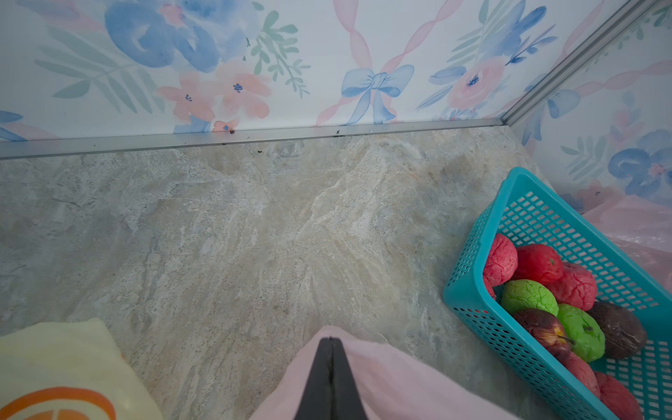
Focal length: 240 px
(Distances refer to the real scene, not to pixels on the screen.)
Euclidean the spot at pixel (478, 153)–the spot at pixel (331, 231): 16.7 inches
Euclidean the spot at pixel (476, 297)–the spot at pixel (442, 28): 14.9 inches
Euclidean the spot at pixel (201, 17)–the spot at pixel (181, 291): 11.0 inches
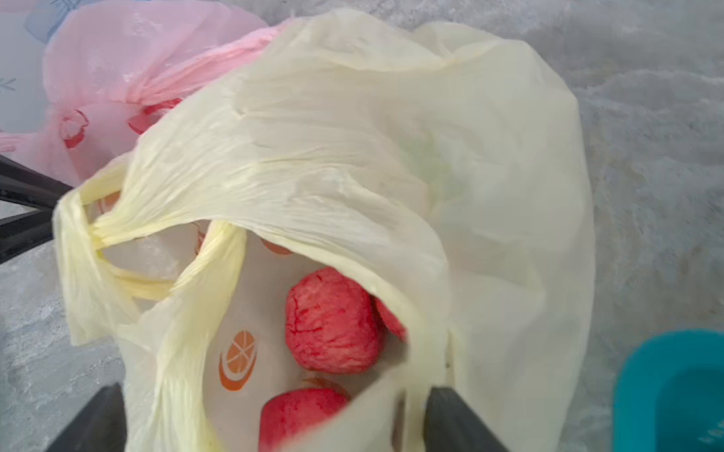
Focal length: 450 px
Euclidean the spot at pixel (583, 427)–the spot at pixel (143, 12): 15.3 inches
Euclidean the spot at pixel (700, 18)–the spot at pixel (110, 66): 17.6 inches
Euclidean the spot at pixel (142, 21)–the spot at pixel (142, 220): 9.0 inches
